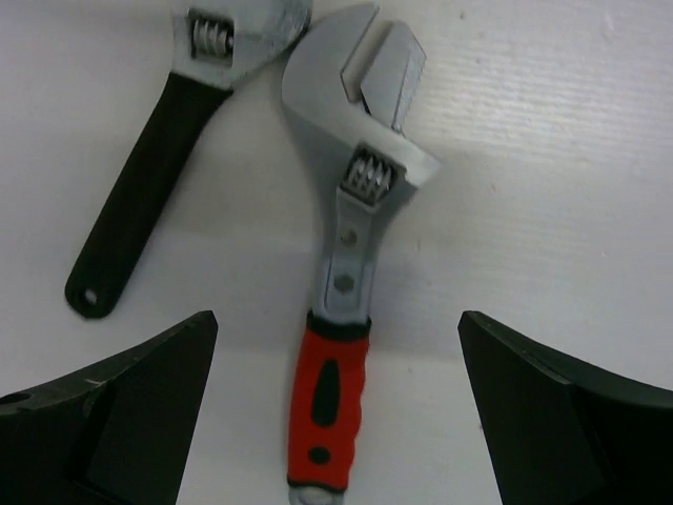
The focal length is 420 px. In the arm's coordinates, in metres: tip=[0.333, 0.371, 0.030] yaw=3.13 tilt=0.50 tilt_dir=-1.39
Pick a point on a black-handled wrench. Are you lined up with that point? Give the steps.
Black-handled wrench: at (227, 39)
Spot straight below the gripper: (344, 283)
Error right in the picture ≈ -0.042 m
Error up in the picture ≈ 0.096 m
Picture right, in the arm's axes = (cos(yaw), sin(yaw)) = (cos(3.13), sin(3.13)) = (-1.000, 0.012)
Picture up, in the arm's axes = (-sin(yaw), cos(yaw)) = (-0.012, -1.000)
Move = error right × picture right + error up × picture up = -0.042 × (-1.000, 0.012) + 0.096 × (-0.012, -1.000) = (0.041, -0.097) m
Target = tip + move = (0.333, 0.371) + (0.041, -0.097) = (0.374, 0.274) m
Distance to move = √(0.041² + (-0.097)²) = 0.105 m
Lined up (within 0.02 m)? 0.105 ≥ 0.02, so no
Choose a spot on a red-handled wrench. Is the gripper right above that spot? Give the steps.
Red-handled wrench: at (368, 170)
Spot straight below the gripper: (344, 283)
Error right in the picture ≈ 0.010 m
Error up in the picture ≈ 0.048 m
Picture right, in the arm's axes = (cos(yaw), sin(yaw)) = (cos(3.13), sin(3.13)) = (-1.000, 0.012)
Picture up, in the arm's axes = (-sin(yaw), cos(yaw)) = (-0.012, -1.000)
Move = error right × picture right + error up × picture up = 0.010 × (-1.000, 0.012) + 0.048 × (-0.012, -1.000) = (-0.011, -0.048) m
Target = tip + move = (0.333, 0.371) + (-0.011, -0.048) = (0.322, 0.323) m
Distance to move = √((-0.011)² + (-0.048)²) = 0.049 m
Lined up (within 0.02 m)? 0.049 ≥ 0.02, so no
